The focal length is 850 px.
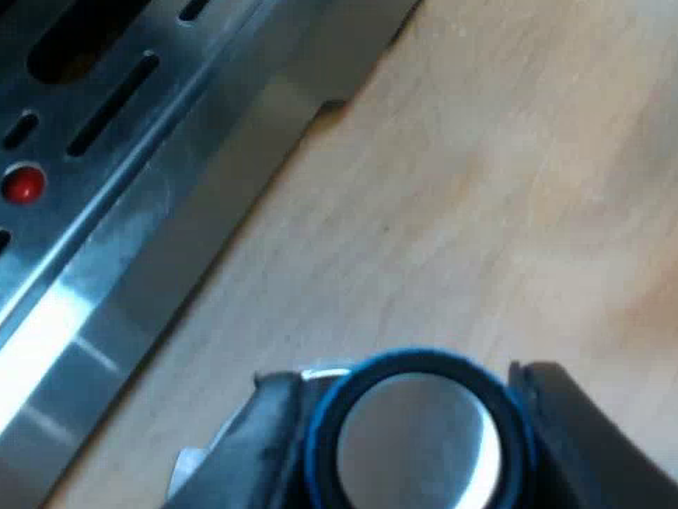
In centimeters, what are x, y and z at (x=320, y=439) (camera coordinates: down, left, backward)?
(2.0, 0.2, -9.1)

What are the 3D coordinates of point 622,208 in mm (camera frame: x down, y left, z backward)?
(-15, -91, -268)

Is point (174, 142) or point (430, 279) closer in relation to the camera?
point (174, 142)

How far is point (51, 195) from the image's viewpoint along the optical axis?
0.214 metres

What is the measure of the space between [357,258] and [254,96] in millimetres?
62

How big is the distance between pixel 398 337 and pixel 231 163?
2.80 inches

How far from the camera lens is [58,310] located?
204 millimetres

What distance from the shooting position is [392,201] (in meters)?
0.273

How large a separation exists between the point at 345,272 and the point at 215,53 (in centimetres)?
7.6

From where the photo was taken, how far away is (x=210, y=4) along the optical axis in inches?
9.38

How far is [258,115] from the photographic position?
236 millimetres

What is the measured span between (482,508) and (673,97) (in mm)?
237

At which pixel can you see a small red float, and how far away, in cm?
[23,185], 21.7 cm

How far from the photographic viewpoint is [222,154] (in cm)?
22.8

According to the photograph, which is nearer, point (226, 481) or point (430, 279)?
point (226, 481)

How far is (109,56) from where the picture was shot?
232 mm

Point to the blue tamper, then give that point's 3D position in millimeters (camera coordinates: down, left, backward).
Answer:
(419,442), at (20, -9, -90)

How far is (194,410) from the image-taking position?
24.6 cm

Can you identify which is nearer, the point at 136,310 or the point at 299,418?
the point at 299,418
